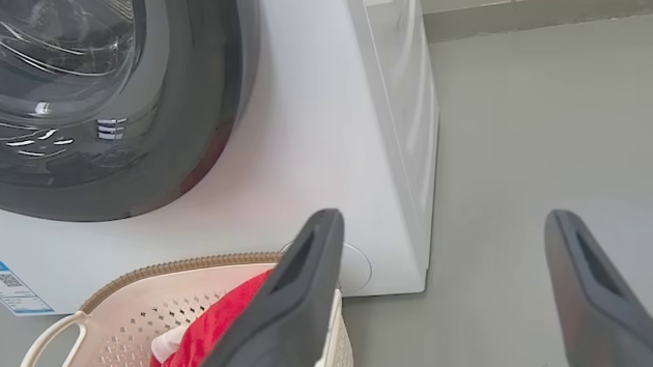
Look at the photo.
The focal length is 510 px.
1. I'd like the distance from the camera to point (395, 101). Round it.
0.51m
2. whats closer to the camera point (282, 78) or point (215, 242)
Point (282, 78)
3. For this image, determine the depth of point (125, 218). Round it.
0.54m
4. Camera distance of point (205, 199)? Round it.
0.55m
